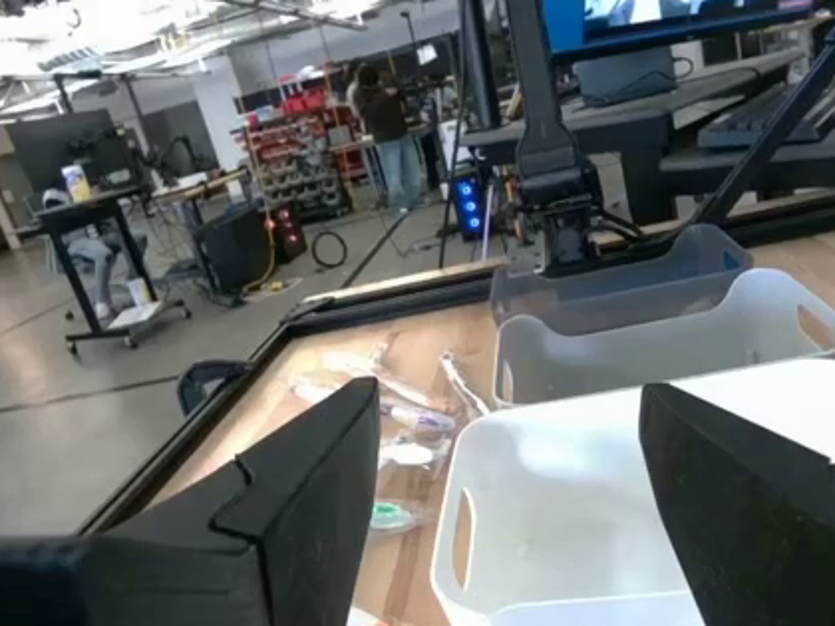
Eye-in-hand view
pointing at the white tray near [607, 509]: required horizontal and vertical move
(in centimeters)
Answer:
7.1 right, 16.7 down
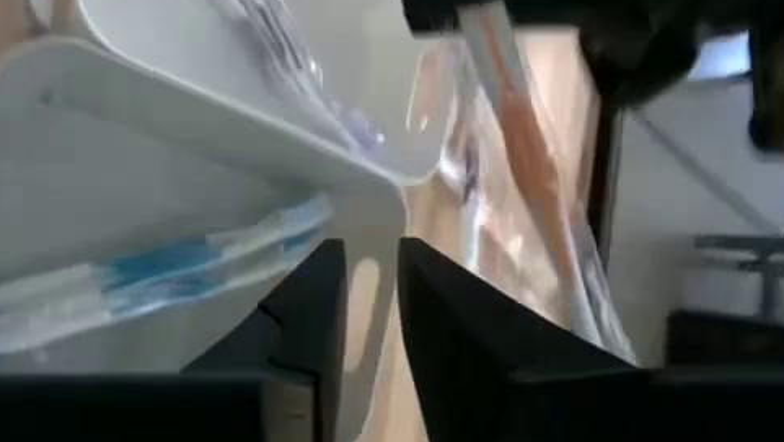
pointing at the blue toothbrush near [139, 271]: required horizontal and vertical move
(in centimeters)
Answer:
10.3 left, 7.6 down
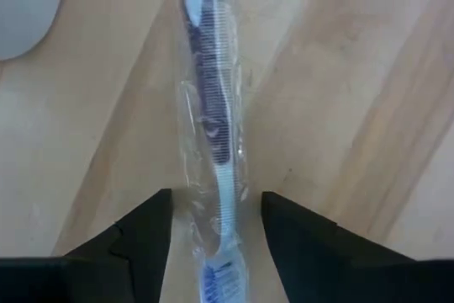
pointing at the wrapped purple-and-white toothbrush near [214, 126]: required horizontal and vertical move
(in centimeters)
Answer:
0.2 left, 3.0 up
